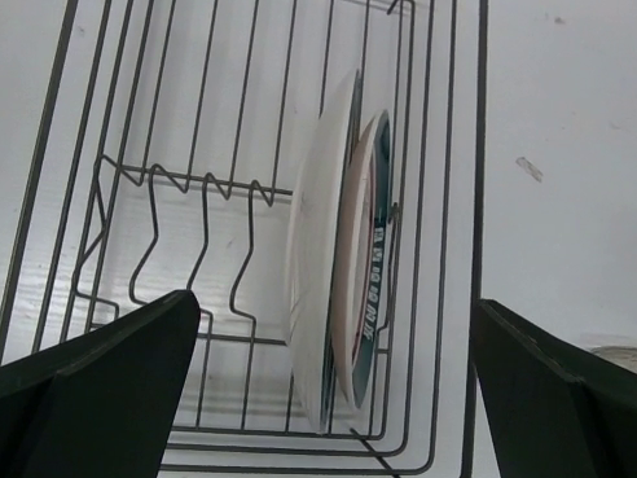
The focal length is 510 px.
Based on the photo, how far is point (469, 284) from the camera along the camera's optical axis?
42.1 centimetres

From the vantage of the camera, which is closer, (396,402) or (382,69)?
(396,402)

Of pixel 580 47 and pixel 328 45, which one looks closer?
pixel 328 45

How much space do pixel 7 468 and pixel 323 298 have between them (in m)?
0.137

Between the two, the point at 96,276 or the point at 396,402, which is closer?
the point at 96,276

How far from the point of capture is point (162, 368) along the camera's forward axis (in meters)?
0.128

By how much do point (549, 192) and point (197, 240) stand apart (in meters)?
0.315

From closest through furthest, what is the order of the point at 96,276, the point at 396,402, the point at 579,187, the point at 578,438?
the point at 578,438 → the point at 96,276 → the point at 396,402 → the point at 579,187

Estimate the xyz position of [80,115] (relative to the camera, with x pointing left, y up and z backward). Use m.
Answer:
(0.171, 0.089, -0.380)

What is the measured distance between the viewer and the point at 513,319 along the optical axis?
4.61 inches

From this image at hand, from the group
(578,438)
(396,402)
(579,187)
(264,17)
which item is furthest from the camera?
(579,187)

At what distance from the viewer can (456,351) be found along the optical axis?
40.9cm

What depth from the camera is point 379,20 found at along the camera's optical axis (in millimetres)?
452

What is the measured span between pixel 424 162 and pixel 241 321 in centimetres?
20.3

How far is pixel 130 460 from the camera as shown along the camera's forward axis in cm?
11.0

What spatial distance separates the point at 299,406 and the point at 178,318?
0.837 feet

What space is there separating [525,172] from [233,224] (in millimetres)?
266

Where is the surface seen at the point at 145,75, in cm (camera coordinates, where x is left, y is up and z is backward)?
(13.0, 12.3, -39.5)

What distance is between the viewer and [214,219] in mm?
386

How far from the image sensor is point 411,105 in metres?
0.443

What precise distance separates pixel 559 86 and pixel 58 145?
0.442 m

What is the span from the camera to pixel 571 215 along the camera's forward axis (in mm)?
457

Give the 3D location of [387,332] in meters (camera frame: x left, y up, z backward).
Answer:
(-0.055, -0.074, -0.399)
